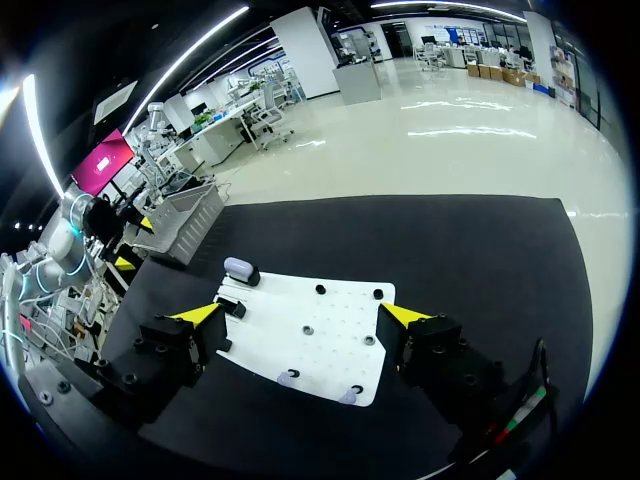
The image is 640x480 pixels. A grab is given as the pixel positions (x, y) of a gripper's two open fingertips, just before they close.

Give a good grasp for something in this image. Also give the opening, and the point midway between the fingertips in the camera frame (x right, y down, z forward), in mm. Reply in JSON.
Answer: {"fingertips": [[230, 286], [256, 262]], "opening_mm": 62, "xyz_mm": [-111, 71, 347]}

